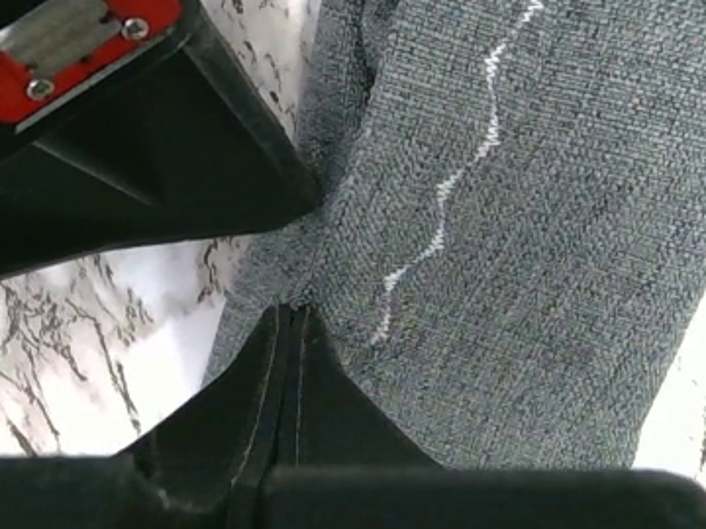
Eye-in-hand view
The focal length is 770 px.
The surface at [216, 4] and the surface at [414, 379] sit about 8.8 centimeters from each other.
The camera depth at the surface at [216, 4] is 15.1 centimeters.
In camera coordinates, the surface at [99, 271] has a depth of 16.7 centimeters.
